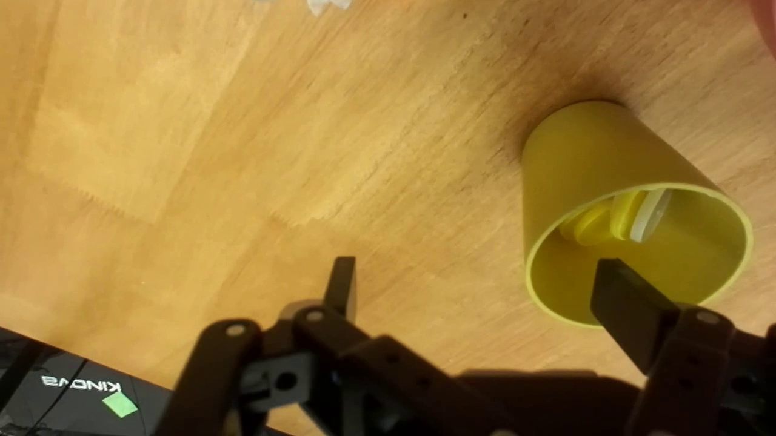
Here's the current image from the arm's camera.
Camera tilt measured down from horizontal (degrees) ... 49
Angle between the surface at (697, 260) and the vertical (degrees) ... 16
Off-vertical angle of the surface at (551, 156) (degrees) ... 8
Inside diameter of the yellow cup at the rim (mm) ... 70
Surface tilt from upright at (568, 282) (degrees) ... 14
